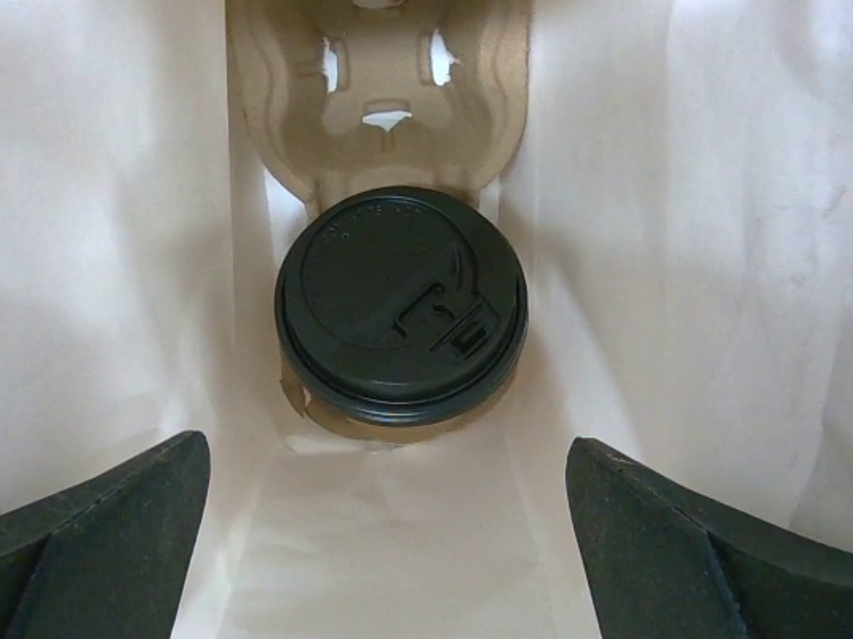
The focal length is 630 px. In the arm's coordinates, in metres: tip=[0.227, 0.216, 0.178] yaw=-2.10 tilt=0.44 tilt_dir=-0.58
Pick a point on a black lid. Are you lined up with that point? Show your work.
Black lid: at (403, 302)
Spot straight below the gripper: (383, 364)
Offset right in the picture ~ 0.006 m
Offset up in the picture ~ 0.014 m
Picture right, in the arm's axes = (cos(yaw), sin(yaw)) = (cos(-2.10), sin(-2.10)) = (-0.505, -0.863)
Picture up, in the arm's axes = (-sin(yaw), cos(yaw)) = (0.863, -0.505)
Move = offset right * picture right + offset up * picture up = 0.006 * (-0.505, -0.863) + 0.014 * (0.863, -0.505) = (0.009, -0.012) m
Target = tip + move = (0.227, 0.216) + (0.009, -0.012) = (0.236, 0.204) m
Distance to move = sqrt(0.009**2 + (-0.012)**2) = 0.015 m
Lined up (within 0.02 m)? 0.015 < 0.02, so yes
